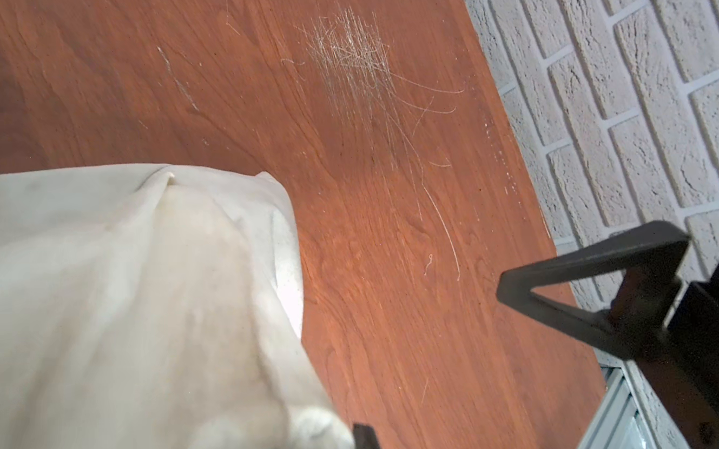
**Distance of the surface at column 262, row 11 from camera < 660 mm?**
yep

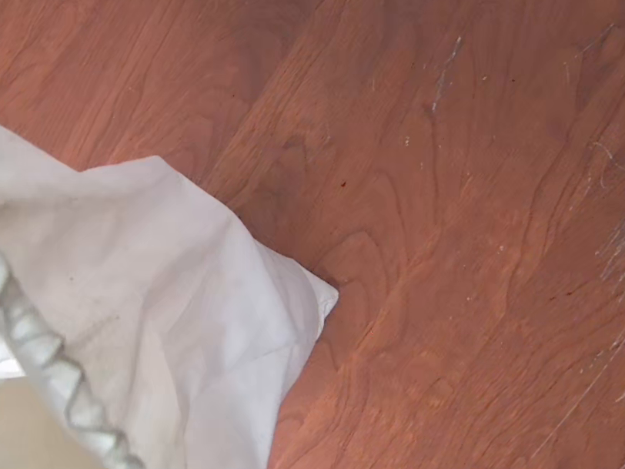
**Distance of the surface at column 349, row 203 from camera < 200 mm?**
nope

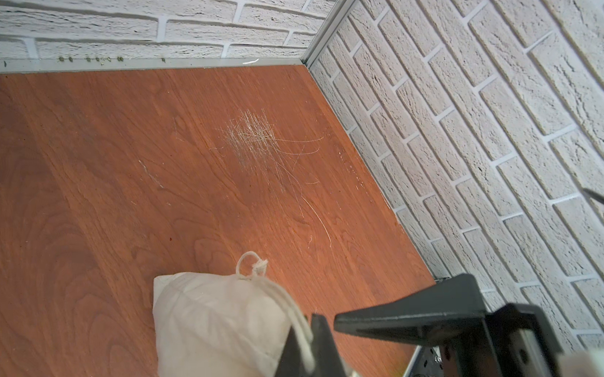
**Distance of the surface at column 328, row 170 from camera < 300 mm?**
nope

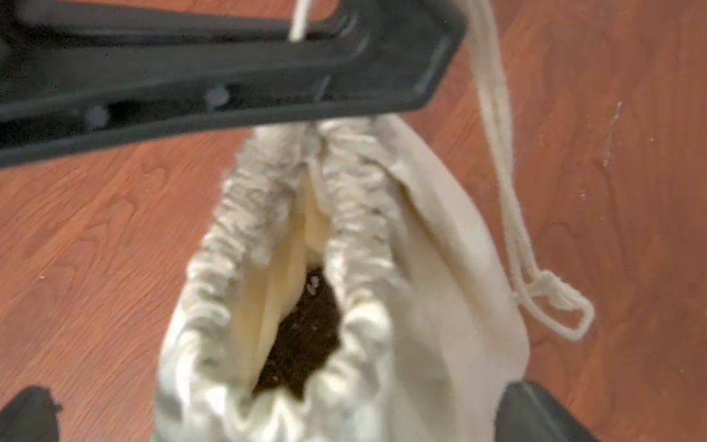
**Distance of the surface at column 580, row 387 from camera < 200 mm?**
nope

